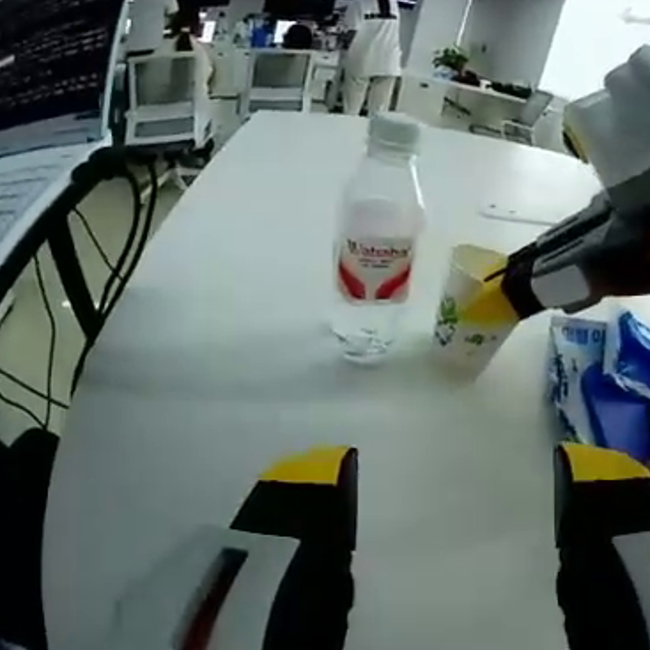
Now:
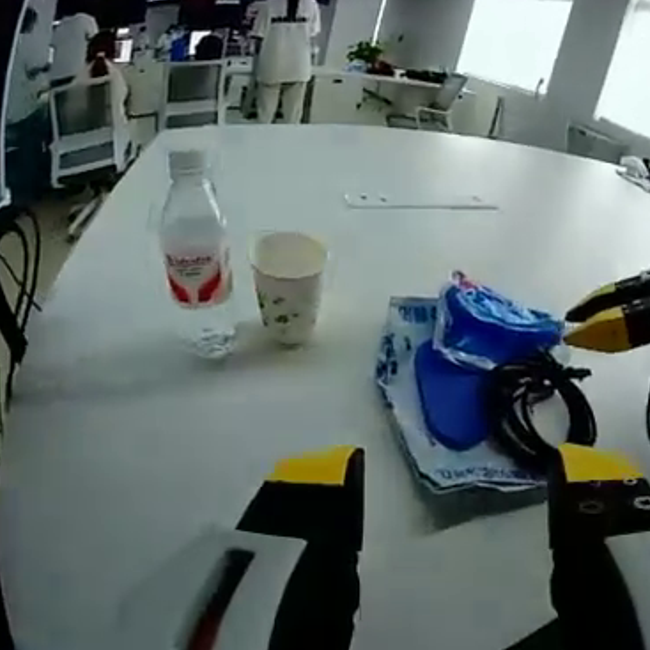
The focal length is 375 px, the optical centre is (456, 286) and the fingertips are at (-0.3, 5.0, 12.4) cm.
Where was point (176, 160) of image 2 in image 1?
[381, 128]
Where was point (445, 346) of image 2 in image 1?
[616, 371]
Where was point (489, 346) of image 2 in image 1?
[649, 374]
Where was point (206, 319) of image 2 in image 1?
[372, 318]
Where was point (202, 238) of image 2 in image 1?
[397, 227]
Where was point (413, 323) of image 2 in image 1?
[576, 344]
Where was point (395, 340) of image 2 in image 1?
[564, 361]
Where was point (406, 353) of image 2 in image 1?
[573, 375]
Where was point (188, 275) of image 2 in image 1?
[374, 267]
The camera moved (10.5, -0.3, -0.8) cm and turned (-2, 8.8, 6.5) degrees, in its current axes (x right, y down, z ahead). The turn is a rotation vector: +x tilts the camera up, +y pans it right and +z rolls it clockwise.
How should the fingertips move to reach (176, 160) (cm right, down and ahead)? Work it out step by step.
In image 1: (381, 128)
Lens distortion: too large to triangulate
Depth by eye ≈ 18.2 cm
Right of the camera ≈ -18.1 cm
Down from the camera ≈ -8.2 cm
From the fingertips = (right, down, depth) - fingertips = (-18.1, -8.2, 18.2) - (-0.3, 5.0, 12.4) = (-17.8, -13.2, 5.8) cm
Would the fingertips close on that exact spot? no
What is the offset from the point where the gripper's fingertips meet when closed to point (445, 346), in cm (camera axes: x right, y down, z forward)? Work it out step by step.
In image 1: (616, 371)
Lens distortion: too large to triangulate
Depth by eye ≈ 31.9 cm
Right of the camera = (x - centre x) · depth / focal length = (445 - 456) · 31.9 / 375 = -0.9 cm
Down from the camera = (y - centre y) · depth / focal length = (346 - 286) · 31.9 / 375 = 5.1 cm
From the fingertips = (right, down, depth) - fingertips = (-0.9, 5.1, 31.9) - (-0.3, 5.0, 12.4) = (-0.6, 0.1, 19.5) cm
Would the fingertips close on that exact spot? no
